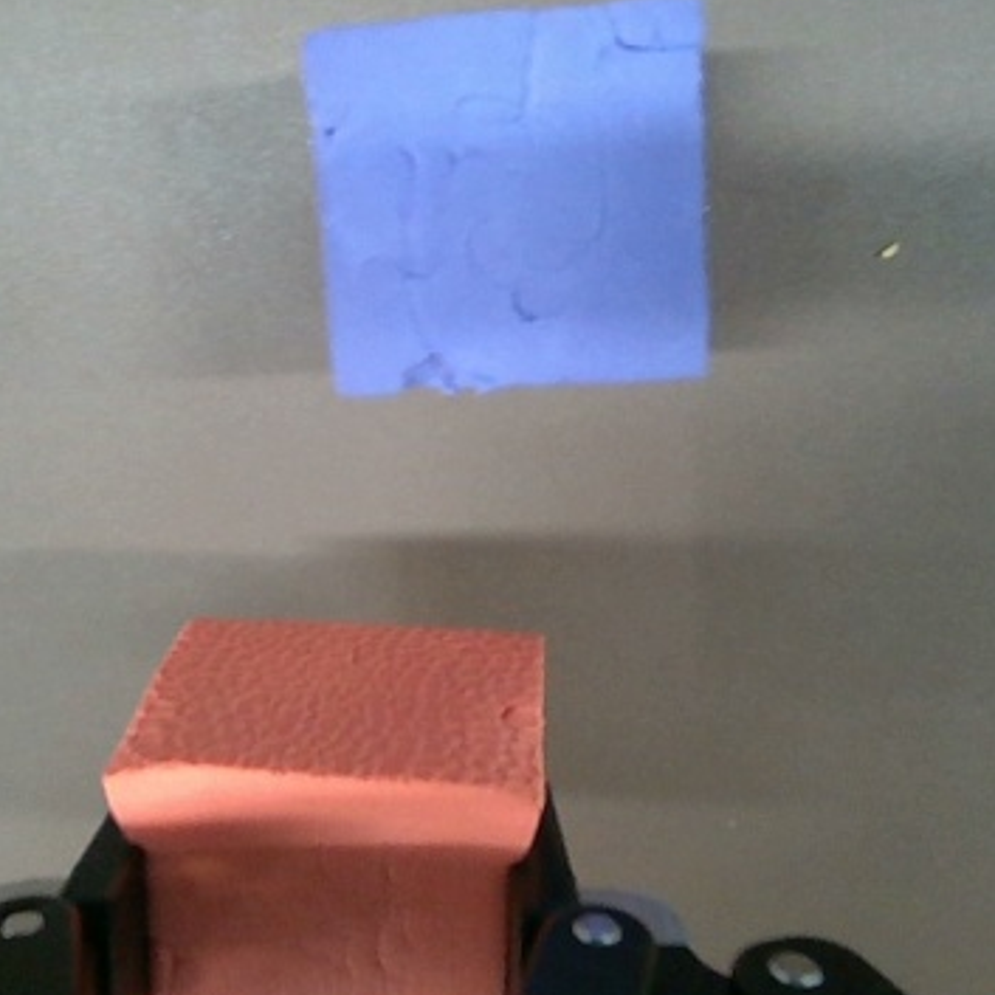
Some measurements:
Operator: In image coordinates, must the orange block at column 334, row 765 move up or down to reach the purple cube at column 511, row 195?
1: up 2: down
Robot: 1
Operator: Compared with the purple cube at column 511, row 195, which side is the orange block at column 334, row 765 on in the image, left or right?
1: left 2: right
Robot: 1
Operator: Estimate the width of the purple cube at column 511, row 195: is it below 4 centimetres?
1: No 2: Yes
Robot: 1
